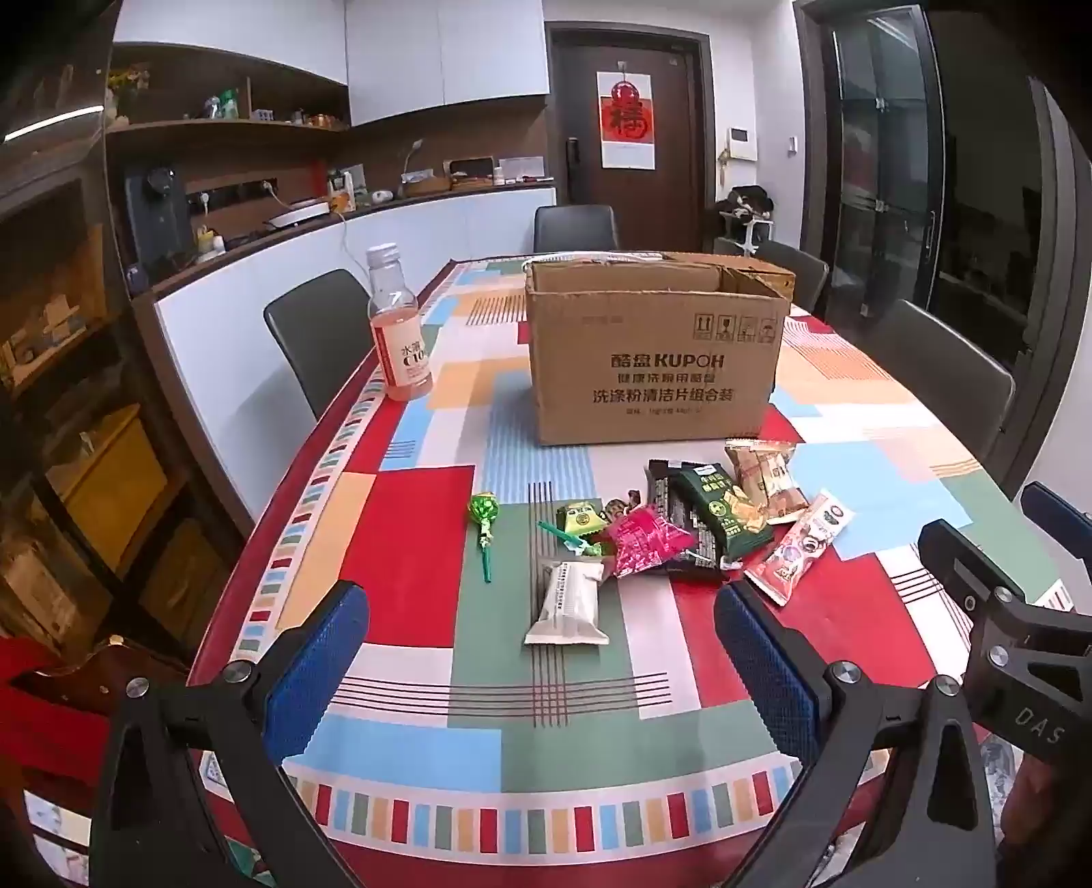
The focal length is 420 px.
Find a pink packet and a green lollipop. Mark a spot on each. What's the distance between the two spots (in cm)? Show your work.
Pink packet: pixel (645, 544), depth ≈ 25.2 cm
Green lollipop: pixel (486, 523), depth ≈ 31.8 cm
Offset across the image ≈ 10.7 cm
Depth offset = 31.8 - 25.2 = 6.6 cm
Straight-line distance = √(offset across the image² + depth offset²) = √(10.7² + 6.6²) = 12.6 cm
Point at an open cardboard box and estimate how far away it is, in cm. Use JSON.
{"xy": [656, 356], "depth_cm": 34.0}
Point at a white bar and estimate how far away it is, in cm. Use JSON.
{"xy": [570, 605], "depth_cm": 24.1}
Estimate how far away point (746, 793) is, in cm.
15.4
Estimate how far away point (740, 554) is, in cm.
27.3
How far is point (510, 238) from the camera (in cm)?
191.8
